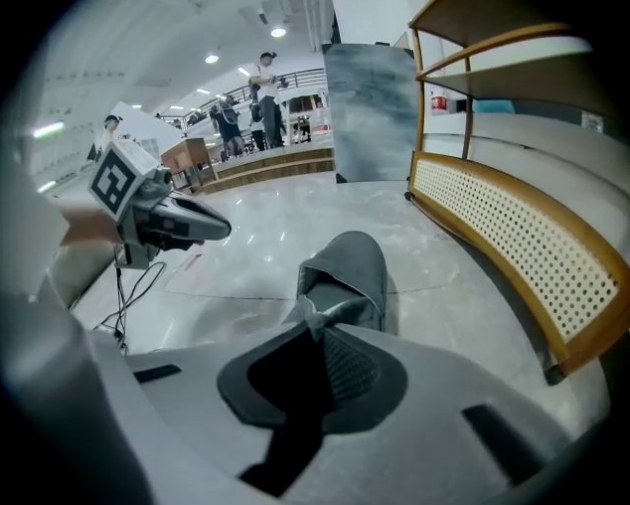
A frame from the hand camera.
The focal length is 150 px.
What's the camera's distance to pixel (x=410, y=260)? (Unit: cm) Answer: 28.2 centimeters.
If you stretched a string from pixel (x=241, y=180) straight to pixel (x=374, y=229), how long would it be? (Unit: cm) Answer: 145.4 centimeters.
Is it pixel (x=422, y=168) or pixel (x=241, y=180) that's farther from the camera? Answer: Pixel (x=241, y=180).
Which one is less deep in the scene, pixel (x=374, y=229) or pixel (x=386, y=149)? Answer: Pixel (x=374, y=229).
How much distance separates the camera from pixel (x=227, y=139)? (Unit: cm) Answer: 271.3 centimeters.
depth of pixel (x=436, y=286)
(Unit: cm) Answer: 22.2 centimeters.
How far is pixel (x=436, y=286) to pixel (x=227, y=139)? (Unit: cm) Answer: 438.4 centimeters.
